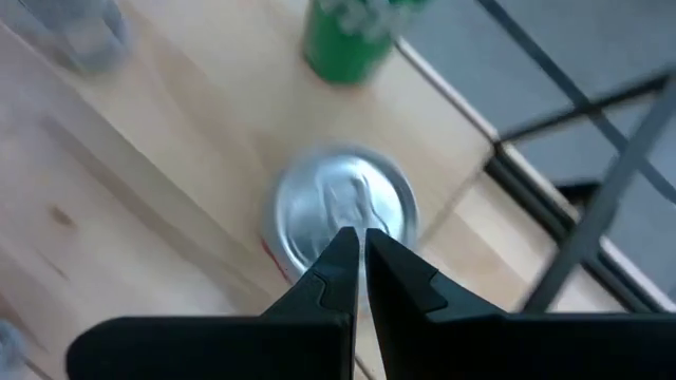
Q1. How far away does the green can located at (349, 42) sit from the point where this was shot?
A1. Approx. 200 millimeters

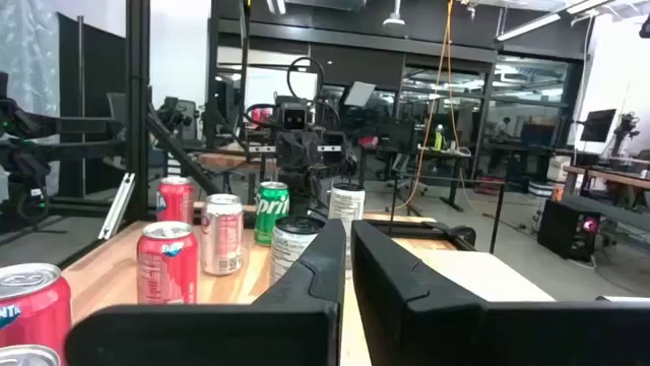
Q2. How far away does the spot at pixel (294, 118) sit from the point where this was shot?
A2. Approx. 619 millimeters

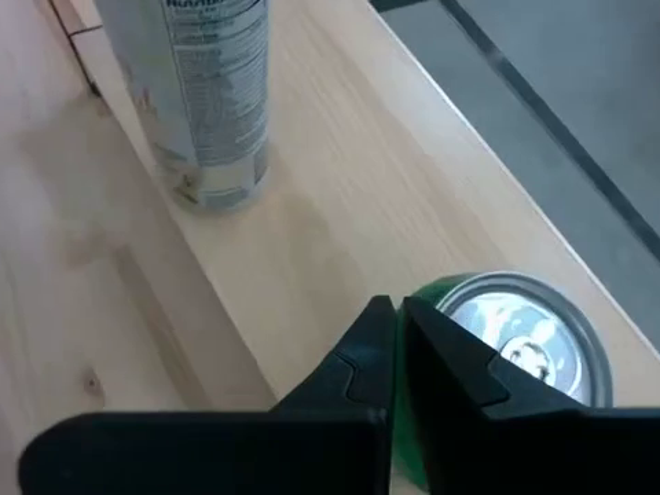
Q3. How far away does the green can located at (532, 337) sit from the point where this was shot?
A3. Approx. 111 millimeters

